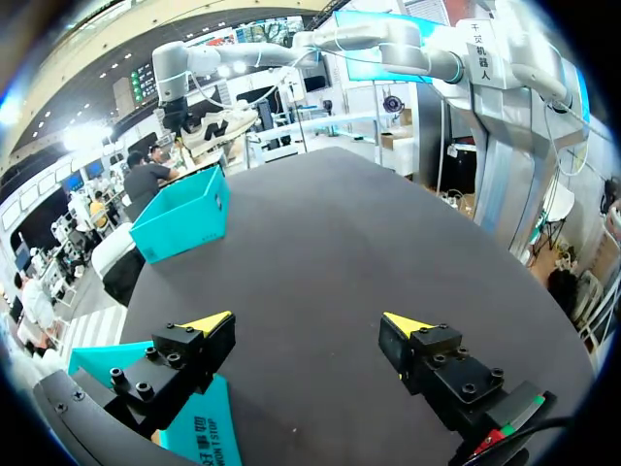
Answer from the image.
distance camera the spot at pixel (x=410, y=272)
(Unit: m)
0.354 metres

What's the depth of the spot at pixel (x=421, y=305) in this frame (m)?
0.294 metres

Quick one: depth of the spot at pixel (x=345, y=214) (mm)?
548 millimetres

